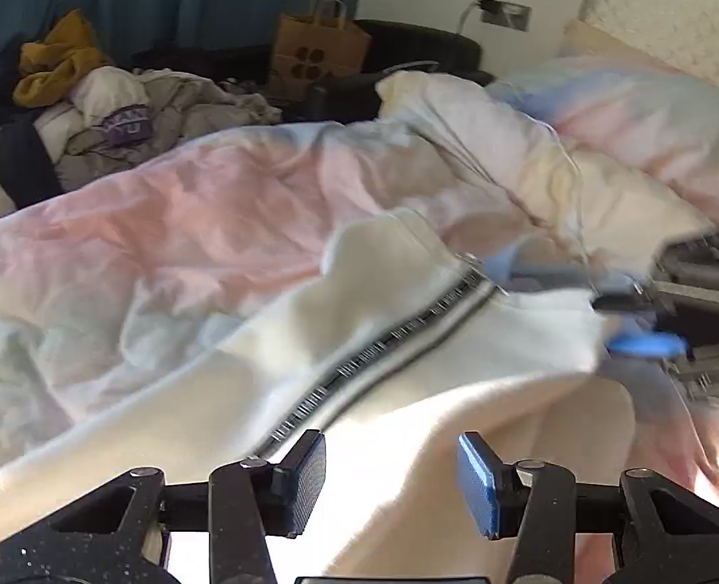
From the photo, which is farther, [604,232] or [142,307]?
[604,232]

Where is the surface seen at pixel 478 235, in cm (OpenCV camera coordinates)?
(12.6, -6.1, 51.9)

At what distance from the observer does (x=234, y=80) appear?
1521 mm

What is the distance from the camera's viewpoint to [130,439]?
239 mm

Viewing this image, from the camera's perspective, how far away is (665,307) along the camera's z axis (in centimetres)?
25.0

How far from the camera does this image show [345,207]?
0.510 metres

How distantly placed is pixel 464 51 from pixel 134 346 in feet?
4.928

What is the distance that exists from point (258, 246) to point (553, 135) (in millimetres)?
464

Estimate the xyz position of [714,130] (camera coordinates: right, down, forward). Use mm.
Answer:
(562, -272, 618)

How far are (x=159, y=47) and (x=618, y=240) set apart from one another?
1217 mm

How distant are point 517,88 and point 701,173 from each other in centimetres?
43.4

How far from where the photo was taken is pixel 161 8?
129.6 cm

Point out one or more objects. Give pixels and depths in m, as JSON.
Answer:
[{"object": "bed", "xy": [134, 232], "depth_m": 0.426}]

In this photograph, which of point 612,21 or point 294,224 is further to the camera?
point 612,21

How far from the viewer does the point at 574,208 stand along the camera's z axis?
58.4 cm

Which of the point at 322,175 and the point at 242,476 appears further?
the point at 322,175

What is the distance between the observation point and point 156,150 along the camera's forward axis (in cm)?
97.8

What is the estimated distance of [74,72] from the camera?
0.876 meters
